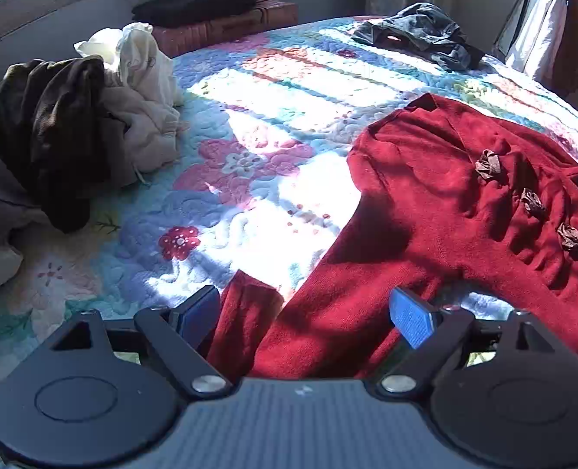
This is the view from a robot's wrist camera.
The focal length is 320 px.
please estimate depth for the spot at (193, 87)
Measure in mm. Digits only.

553

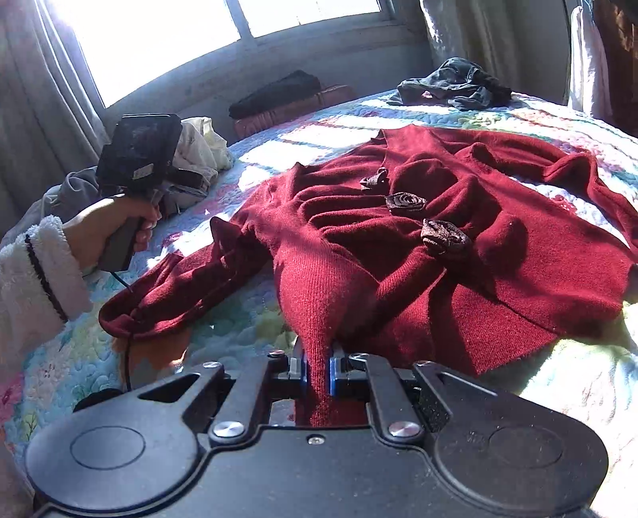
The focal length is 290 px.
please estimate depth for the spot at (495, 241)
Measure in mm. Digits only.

227

